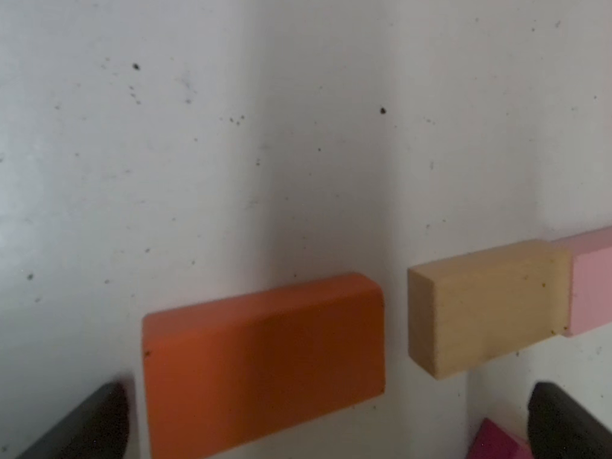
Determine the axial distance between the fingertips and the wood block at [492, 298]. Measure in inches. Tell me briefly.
1.5 in from the fingertips.

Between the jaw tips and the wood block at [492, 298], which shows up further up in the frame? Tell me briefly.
The wood block at [492, 298] is further up in the frame.

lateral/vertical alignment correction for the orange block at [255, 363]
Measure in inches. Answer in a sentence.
Move the gripper 0.6 in left and 0.3 in up.

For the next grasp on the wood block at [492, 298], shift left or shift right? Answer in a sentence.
I'd say right.

